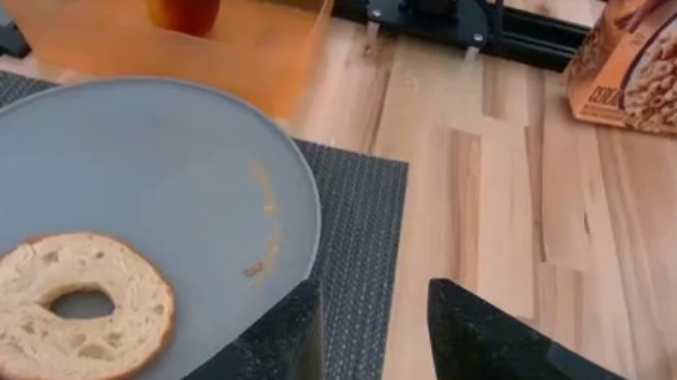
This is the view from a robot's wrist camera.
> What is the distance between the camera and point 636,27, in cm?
approximately 42.2 cm
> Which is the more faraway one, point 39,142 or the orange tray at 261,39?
the orange tray at 261,39
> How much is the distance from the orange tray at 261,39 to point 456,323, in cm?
approximately 45.8 cm
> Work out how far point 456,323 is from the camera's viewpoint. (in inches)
approximately 3.4 in
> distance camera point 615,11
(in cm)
approximately 42.6 cm
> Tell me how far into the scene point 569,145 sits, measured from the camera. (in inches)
approximately 18.7 in
